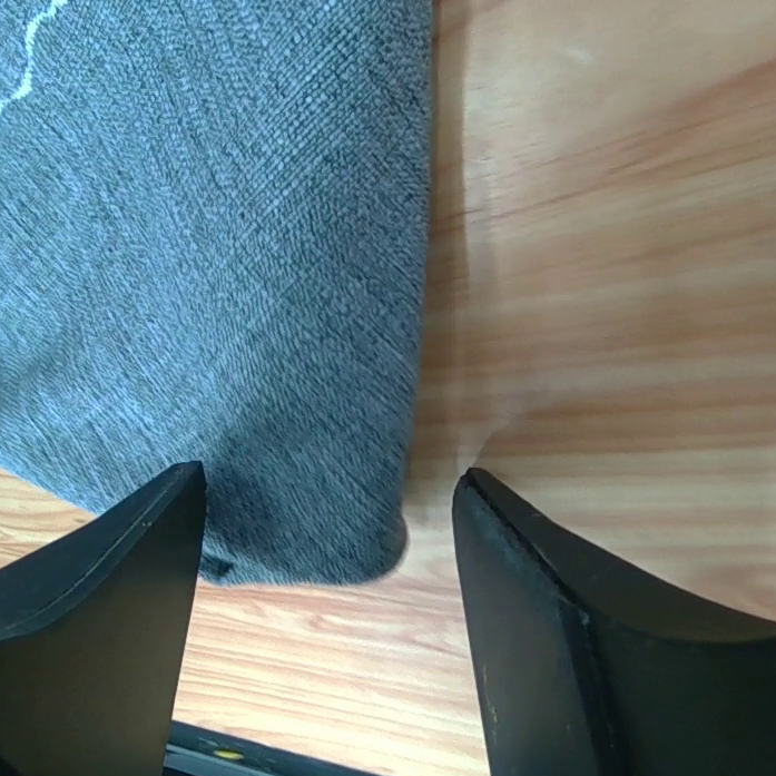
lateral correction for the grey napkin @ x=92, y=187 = left
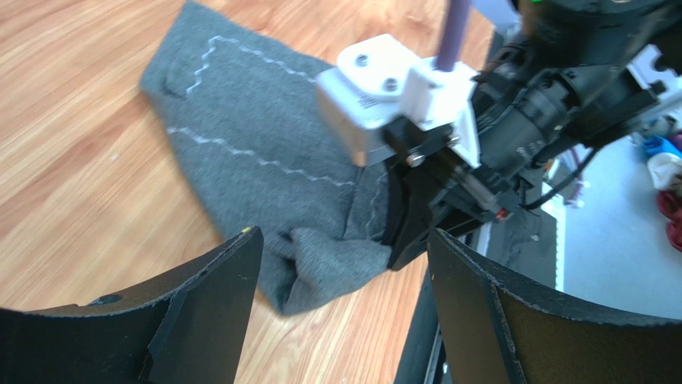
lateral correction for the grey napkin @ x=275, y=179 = left
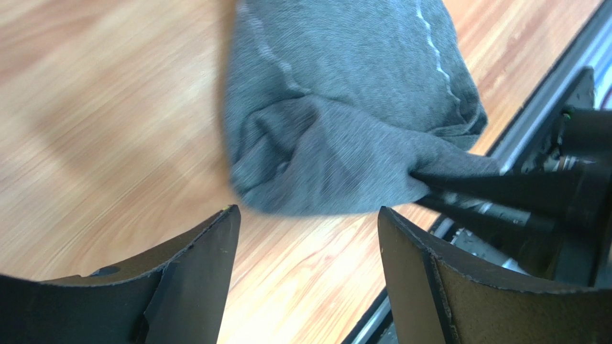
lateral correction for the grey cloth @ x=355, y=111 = right
